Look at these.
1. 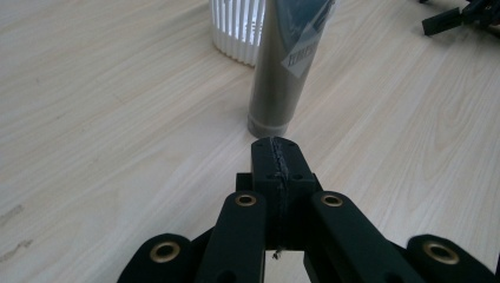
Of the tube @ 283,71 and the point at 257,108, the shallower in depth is the tube @ 283,71.
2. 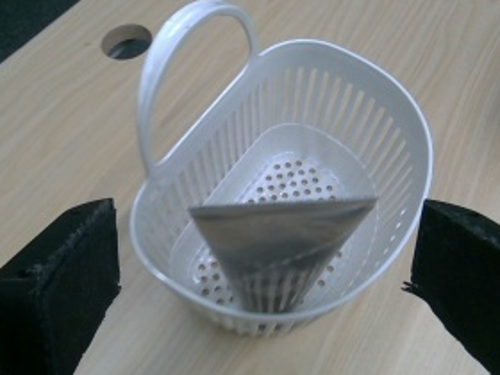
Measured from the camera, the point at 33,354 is 0.06 metres away.
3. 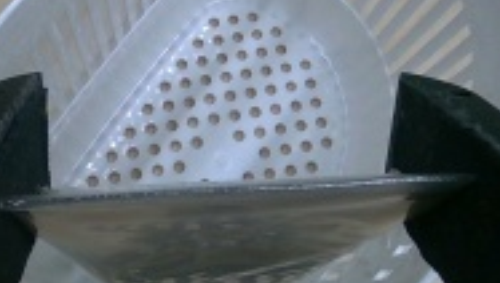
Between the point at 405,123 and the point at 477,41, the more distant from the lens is the point at 477,41.
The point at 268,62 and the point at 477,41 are 0.10 metres apart.
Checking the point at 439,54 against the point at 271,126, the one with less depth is the point at 439,54.
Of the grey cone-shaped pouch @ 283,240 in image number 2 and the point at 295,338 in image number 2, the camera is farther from the point at 295,338 in image number 2.
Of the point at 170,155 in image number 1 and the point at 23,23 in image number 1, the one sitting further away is the point at 23,23 in image number 1.
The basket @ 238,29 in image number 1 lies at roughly 0.25 metres from the camera.
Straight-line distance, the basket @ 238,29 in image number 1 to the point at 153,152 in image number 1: 0.14 metres.
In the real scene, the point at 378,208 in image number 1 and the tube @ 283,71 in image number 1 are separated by 0.14 metres, point to point.
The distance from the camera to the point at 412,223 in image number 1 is 0.21 metres.
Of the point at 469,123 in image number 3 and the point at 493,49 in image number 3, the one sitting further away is the point at 493,49 in image number 3.
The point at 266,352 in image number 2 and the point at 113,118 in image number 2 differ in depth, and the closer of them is the point at 266,352 in image number 2.
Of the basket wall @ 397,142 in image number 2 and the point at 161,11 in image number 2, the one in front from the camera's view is the basket wall @ 397,142 in image number 2.
